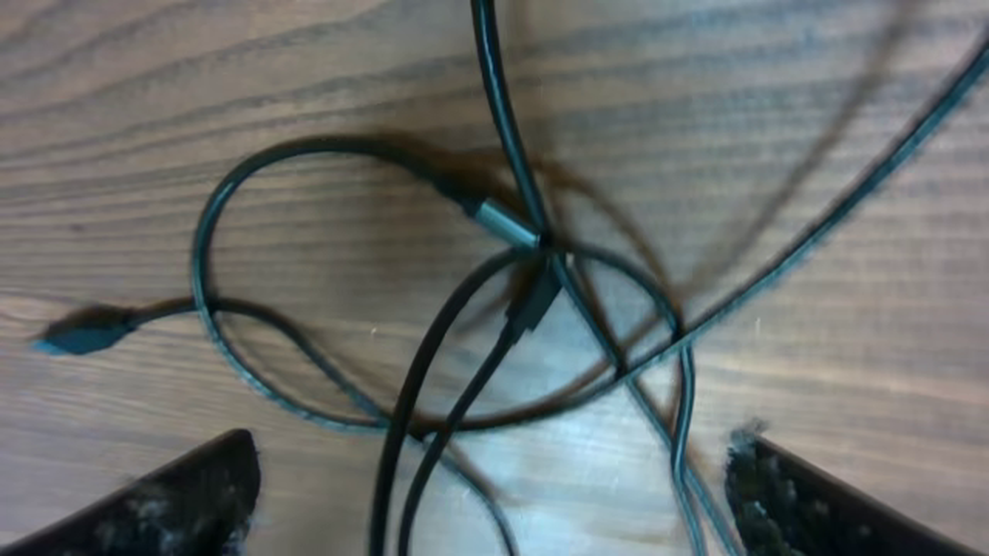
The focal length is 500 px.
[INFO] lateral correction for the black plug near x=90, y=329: left
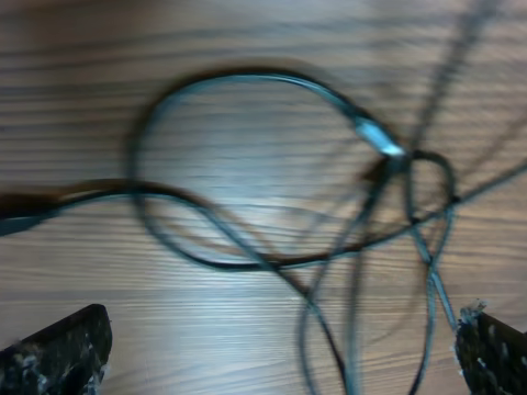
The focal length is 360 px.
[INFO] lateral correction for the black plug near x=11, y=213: left
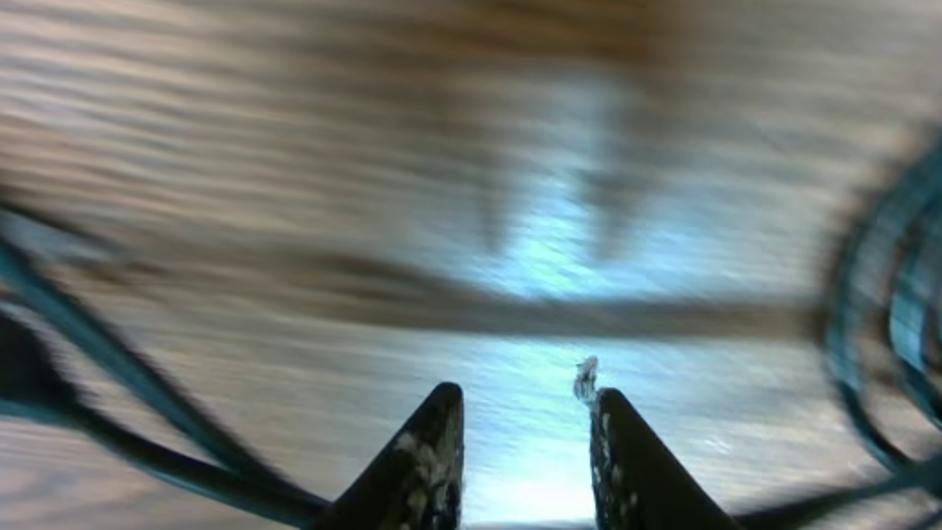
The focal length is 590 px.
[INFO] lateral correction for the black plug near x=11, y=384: left
